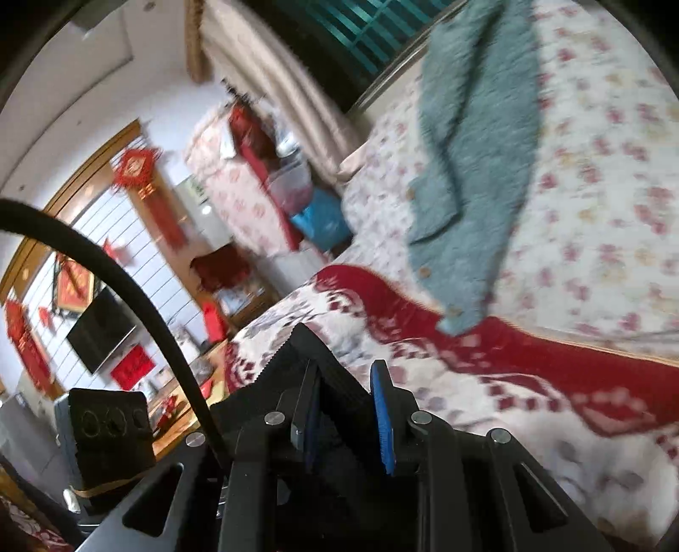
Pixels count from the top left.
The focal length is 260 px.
(1) Depth-wise, the spot at (457,167) or the spot at (151,228): which comes first?
Solution: the spot at (457,167)
(2) Say which is more distant from the camera: the spot at (295,208) or the spot at (479,446).
Solution: the spot at (295,208)
(3) I want to know how far the spot at (295,208) is from the spot at (151,228).
Solution: 143.1 cm
